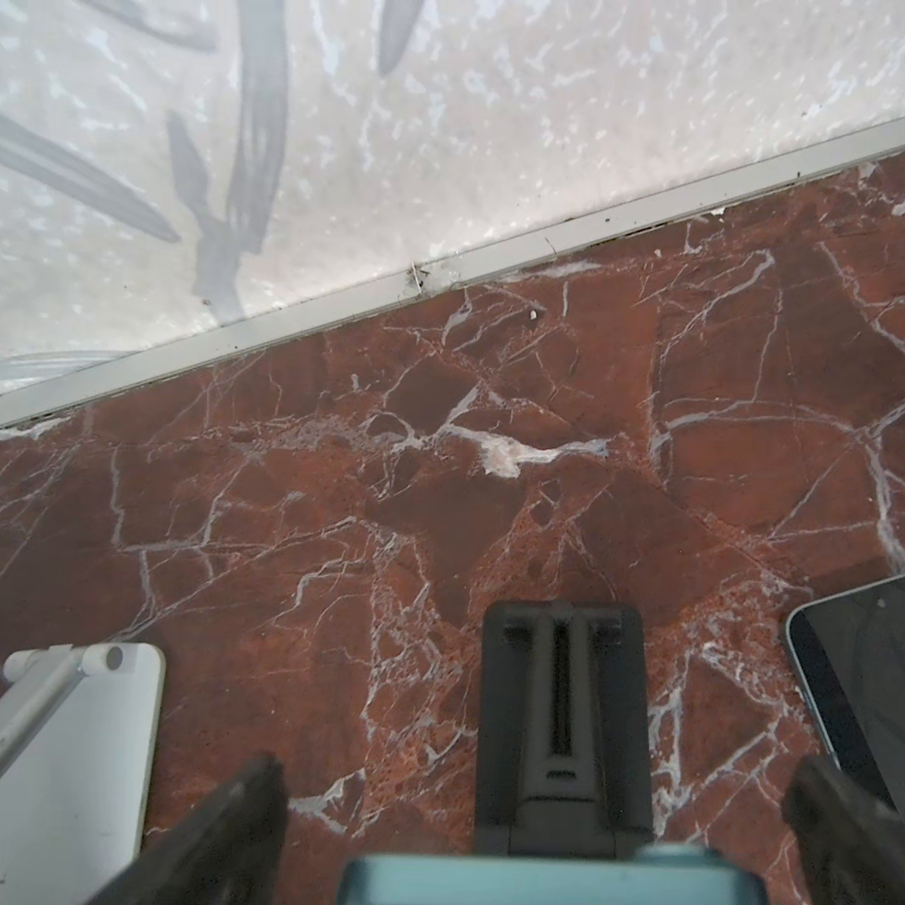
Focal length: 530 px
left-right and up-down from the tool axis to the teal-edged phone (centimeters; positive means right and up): [0.5, 0.0]
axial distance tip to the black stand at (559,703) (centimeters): 6.9
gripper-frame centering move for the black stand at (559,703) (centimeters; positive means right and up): [1.2, -6.1]
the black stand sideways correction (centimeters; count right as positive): 1.2
